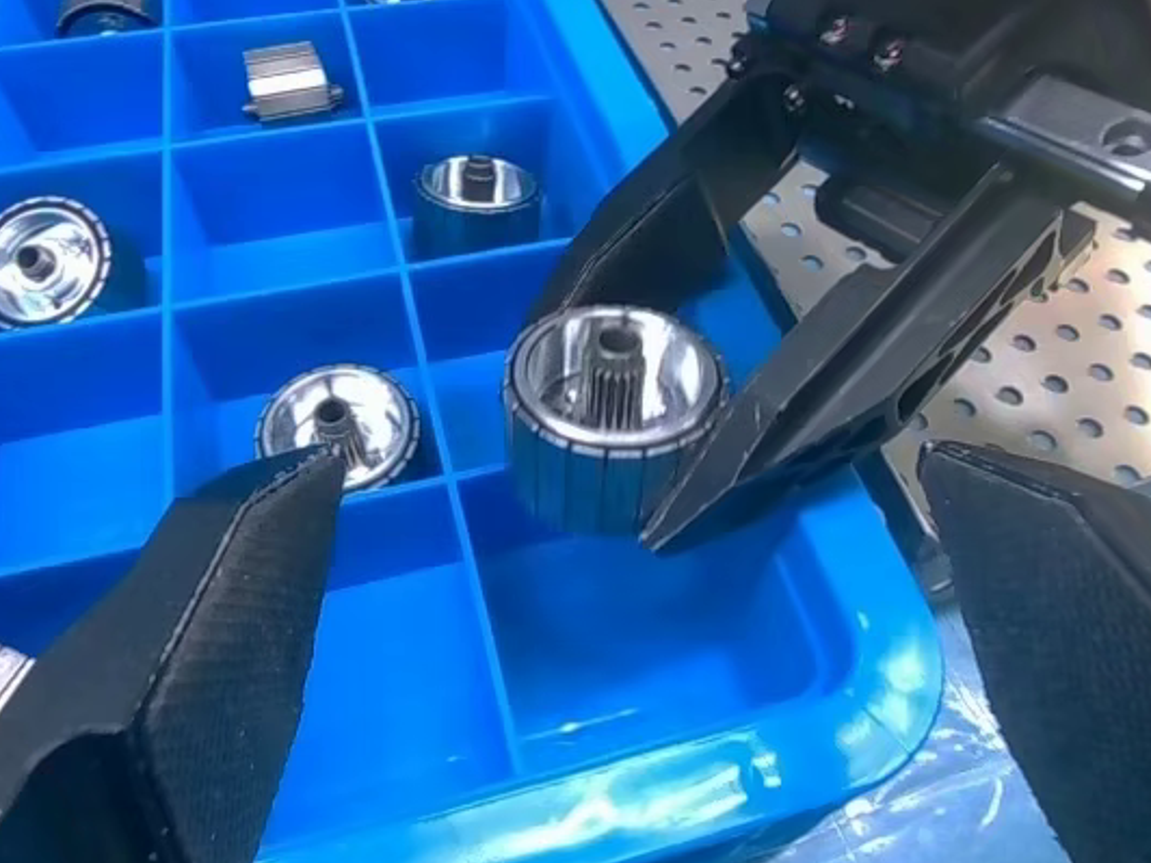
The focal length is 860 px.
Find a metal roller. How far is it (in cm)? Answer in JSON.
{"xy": [613, 388], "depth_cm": 13.8}
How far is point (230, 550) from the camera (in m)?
0.074
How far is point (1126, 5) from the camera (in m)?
0.131
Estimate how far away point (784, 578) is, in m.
0.151
